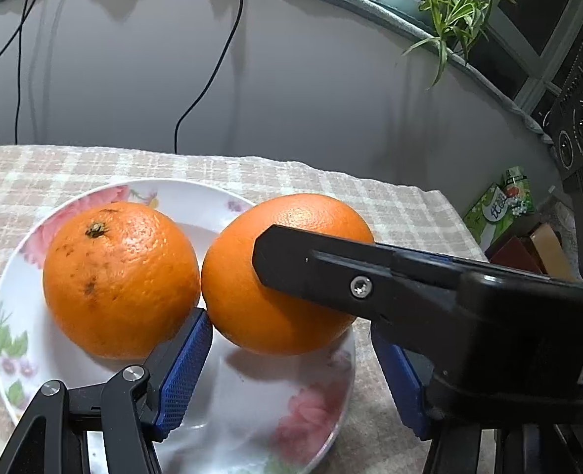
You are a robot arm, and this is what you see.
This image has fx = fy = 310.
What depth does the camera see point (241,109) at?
39.2cm.
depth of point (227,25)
29.5cm.
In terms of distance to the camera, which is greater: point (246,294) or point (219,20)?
Point (219,20).
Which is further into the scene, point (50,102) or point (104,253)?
Point (50,102).
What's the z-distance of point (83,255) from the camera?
9.4cm.
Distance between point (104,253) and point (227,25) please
32.6cm.
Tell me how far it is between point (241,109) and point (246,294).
35.6cm.
